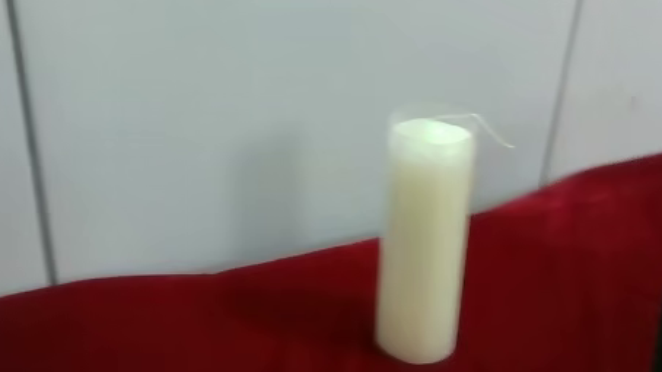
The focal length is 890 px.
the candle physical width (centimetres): 4.7
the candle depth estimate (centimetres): 47.3
